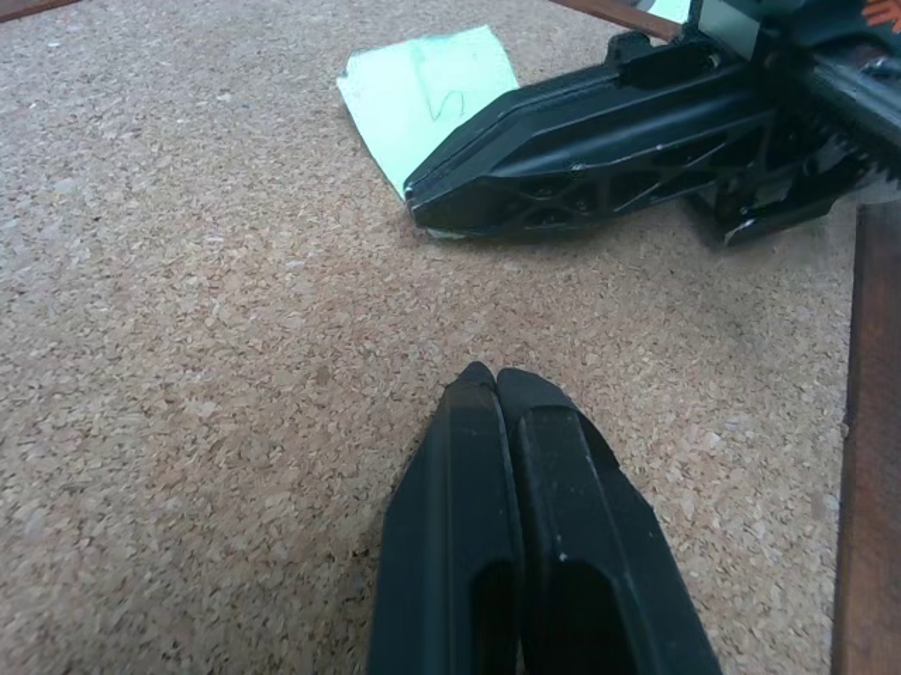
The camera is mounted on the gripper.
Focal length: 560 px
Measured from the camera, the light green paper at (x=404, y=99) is 16 cm away.
